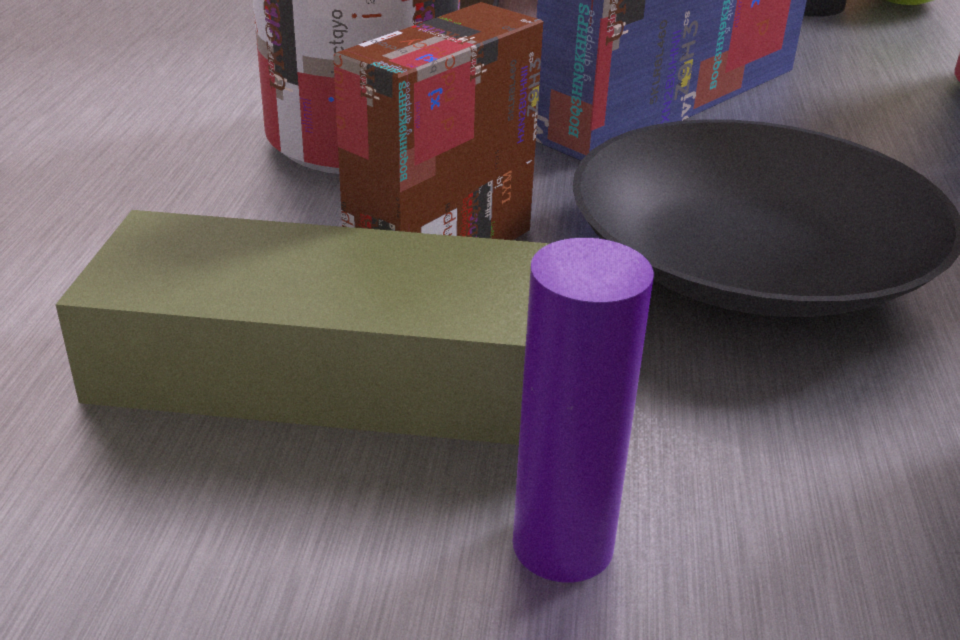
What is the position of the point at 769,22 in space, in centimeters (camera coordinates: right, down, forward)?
(14.6, -15.0, 53.1)

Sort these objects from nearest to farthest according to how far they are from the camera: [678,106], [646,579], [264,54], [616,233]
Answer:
[646,579] → [616,233] → [264,54] → [678,106]

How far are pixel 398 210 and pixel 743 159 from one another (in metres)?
0.169

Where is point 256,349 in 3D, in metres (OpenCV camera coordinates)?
(-0.064, 0.008, 0.302)

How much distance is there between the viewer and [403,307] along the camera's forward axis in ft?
1.001

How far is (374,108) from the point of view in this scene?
0.335m

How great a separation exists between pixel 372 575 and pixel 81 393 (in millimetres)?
114

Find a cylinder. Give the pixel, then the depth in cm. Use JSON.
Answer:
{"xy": [578, 403], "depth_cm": 23.6}

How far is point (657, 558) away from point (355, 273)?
0.122 metres

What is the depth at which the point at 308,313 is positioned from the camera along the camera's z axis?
11.85 inches

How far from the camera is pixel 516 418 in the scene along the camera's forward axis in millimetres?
306

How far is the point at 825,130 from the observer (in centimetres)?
50.7

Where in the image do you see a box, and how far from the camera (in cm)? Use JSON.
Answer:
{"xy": [441, 125], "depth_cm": 34.8}

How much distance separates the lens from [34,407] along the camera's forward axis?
31.9 cm

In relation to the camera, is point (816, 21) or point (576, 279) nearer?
point (576, 279)

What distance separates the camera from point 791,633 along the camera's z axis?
0.257 meters

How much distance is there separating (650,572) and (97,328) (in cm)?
16.9

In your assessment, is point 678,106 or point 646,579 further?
point 678,106

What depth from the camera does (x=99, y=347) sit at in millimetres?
308
